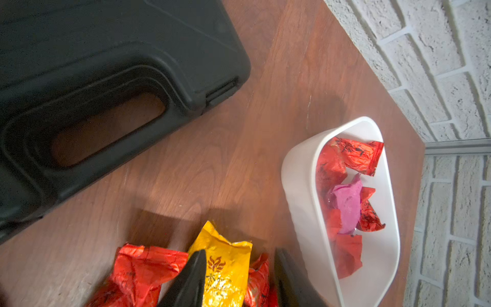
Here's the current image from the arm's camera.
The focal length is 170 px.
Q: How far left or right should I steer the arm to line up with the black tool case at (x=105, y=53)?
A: Just about 8.0cm to the left.
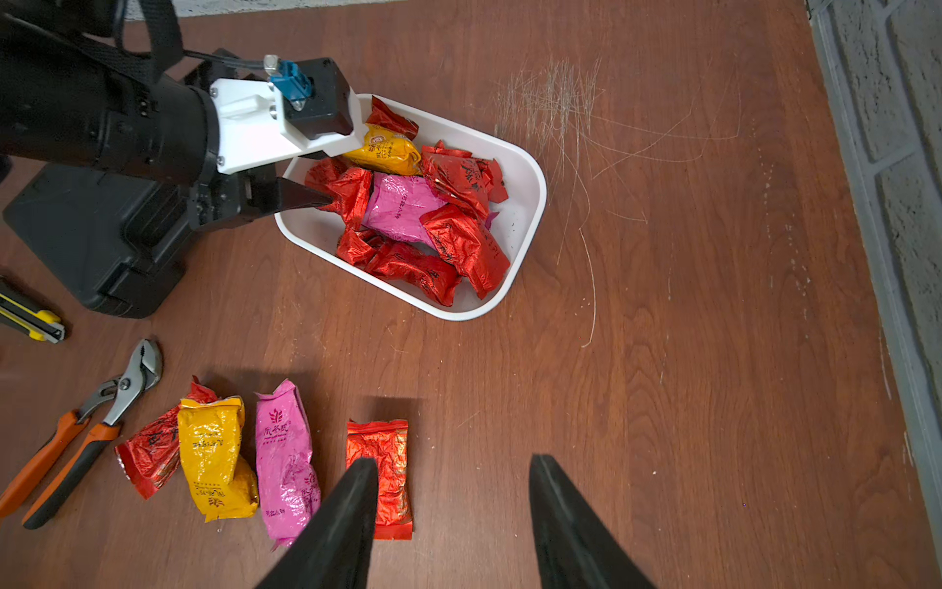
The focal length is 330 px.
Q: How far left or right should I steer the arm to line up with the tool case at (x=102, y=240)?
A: Just about 35.8cm to the left.
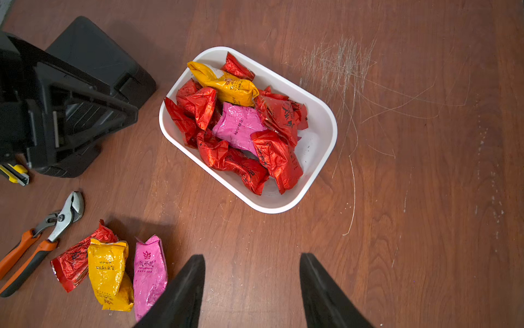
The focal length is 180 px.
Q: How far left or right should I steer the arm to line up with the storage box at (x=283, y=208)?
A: Just about 3.5cm to the right.
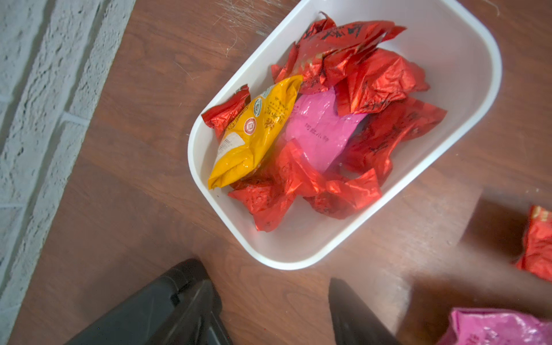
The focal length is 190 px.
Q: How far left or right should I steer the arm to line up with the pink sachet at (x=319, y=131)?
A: Just about 4.6cm to the right.
